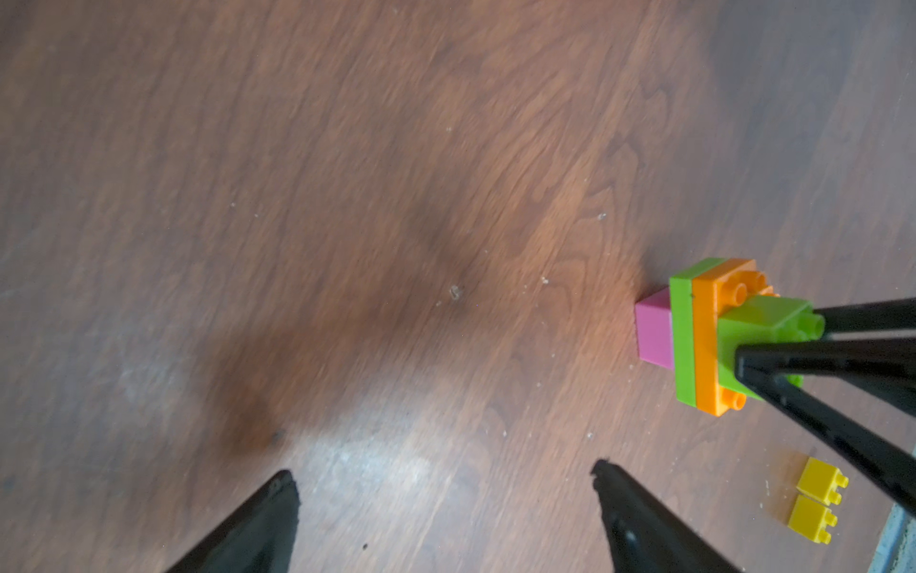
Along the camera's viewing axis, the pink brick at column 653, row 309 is 17 cm out.
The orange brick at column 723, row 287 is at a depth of 14 cm.
